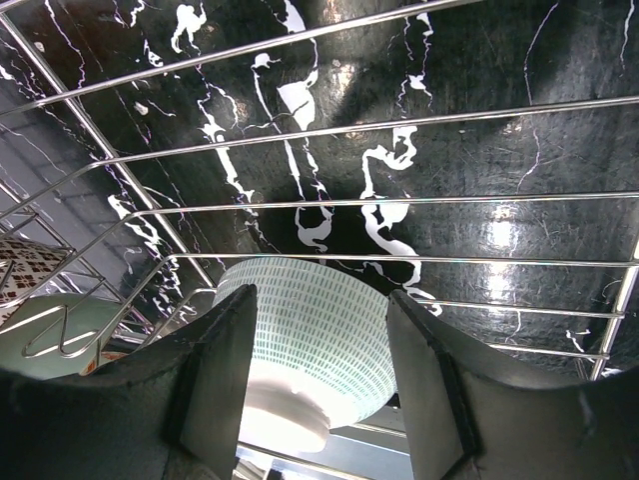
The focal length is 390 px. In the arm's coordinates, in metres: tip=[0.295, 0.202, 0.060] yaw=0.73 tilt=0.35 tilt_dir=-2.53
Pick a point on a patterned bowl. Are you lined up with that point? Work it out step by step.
Patterned bowl: at (320, 375)
Going straight down, the gripper lands at: (357, 207)
Gap right in the image: about 0.005 m (measured parallel to the ground, though from here the point appears left of the landing spot)
Gap up in the image: about -0.039 m
Image right, in the arm's axes = (cos(yaw), sin(yaw)) = (cos(0.73), sin(0.73)) = (0.745, 0.667)
Image up, in the arm's axes = (-sin(yaw), cos(yaw)) = (-0.667, 0.745)
Move = gap right * image right + gap up * image up = 0.005 * (0.745, 0.667) + (-0.039) * (-0.667, 0.745) = (0.030, -0.026) m
Target = tip + move = (0.295, 0.202) + (0.030, -0.026) = (0.325, 0.176) m
Distance to move = sqrt(0.030^2 + (-0.026)^2) = 0.040 m
Lined up (within 0.02 m)? 0.040 >= 0.02, so no
